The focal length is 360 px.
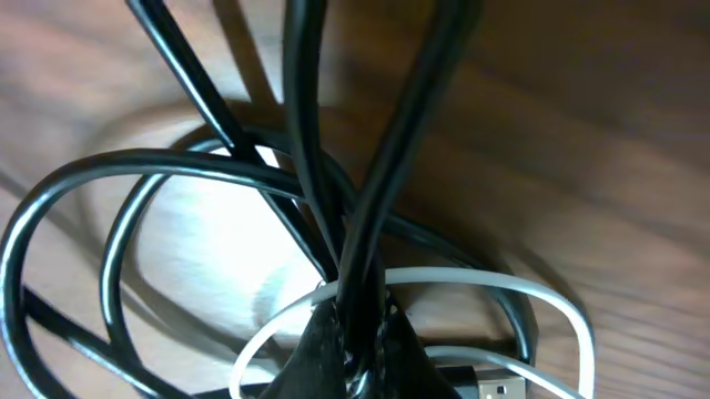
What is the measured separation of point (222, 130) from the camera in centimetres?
6.9

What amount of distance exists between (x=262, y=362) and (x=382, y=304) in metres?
0.054

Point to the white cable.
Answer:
(535,290)

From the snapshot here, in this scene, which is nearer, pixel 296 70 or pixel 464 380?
pixel 296 70

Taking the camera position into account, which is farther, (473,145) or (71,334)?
(71,334)

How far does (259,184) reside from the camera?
7.2cm

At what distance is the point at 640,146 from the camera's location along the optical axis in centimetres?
6.7

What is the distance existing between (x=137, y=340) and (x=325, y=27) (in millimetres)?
113

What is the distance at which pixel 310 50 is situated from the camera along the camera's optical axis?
0.201 feet

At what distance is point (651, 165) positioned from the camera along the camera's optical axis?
0.068 meters

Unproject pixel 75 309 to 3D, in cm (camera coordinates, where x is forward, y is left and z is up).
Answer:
(11.0, 8.5, -3.5)

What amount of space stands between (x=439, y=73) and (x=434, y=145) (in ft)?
0.047

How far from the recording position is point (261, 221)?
85 millimetres

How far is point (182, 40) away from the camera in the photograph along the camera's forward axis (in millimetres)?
62

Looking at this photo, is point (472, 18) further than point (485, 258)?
No

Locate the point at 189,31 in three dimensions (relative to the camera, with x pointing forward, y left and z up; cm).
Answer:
(6.4, 2.9, 3.0)

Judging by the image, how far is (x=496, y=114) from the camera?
0.066m

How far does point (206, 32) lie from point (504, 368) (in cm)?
11.1
